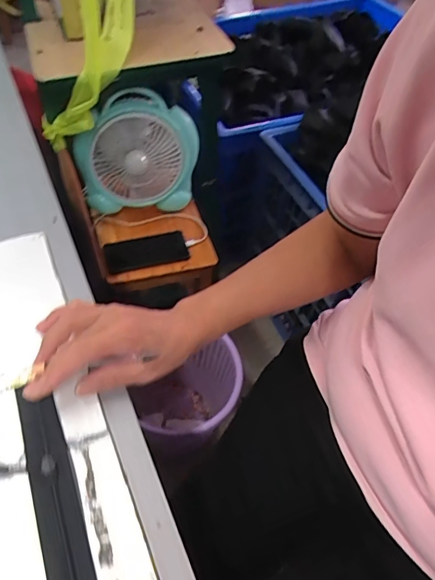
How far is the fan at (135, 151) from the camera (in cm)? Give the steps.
Opposite edges: (72, 151), (199, 151)
True size ≈ 26.5 cm
Size in pixels = 199 − 72 = 127 px
Focal length ≈ 440 px
Distance = focal length × true size ÷ size in pixels = 440 × 26.5 ÷ 127 = 91.8 cm
